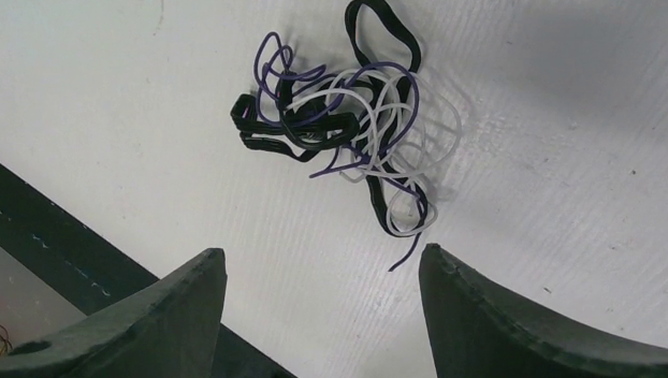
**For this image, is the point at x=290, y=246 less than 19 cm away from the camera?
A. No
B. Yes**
A. No

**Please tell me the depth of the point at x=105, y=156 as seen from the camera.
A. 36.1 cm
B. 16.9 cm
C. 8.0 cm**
A. 36.1 cm

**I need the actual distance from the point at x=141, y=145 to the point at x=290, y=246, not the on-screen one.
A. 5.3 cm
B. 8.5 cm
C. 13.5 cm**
C. 13.5 cm

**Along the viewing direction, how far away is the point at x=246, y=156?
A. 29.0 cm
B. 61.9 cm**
A. 29.0 cm

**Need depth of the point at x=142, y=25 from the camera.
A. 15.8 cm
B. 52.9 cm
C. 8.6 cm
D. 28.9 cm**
D. 28.9 cm

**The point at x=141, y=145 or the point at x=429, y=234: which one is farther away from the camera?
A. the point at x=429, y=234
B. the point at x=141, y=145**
B. the point at x=141, y=145

